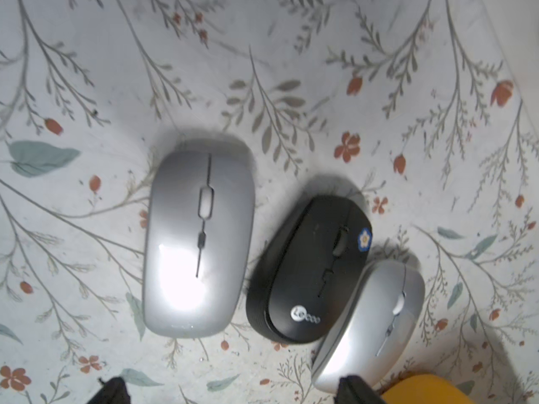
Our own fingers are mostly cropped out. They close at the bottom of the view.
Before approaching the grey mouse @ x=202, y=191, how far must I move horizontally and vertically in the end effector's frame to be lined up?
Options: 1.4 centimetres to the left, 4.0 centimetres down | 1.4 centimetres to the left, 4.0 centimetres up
1.4 centimetres to the left, 4.0 centimetres up
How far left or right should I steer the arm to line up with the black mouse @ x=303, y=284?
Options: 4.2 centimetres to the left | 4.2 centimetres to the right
4.2 centimetres to the right
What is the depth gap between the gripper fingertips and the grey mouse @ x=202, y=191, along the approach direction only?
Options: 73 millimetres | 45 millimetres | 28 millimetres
73 millimetres
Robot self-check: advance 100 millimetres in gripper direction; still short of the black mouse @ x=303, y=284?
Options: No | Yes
No
